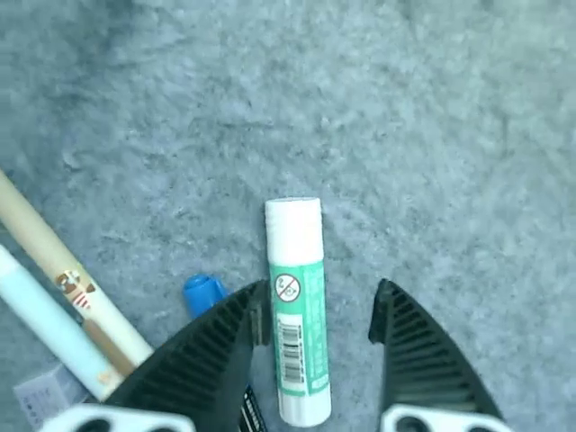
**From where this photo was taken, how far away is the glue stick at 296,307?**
around 13.9 centimetres

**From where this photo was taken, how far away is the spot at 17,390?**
around 15.0 centimetres

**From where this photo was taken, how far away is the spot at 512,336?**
around 16.1 centimetres

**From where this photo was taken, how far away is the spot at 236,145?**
around 15.1 centimetres

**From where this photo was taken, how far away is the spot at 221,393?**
around 8.8 centimetres

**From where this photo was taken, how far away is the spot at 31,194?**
around 15.2 centimetres

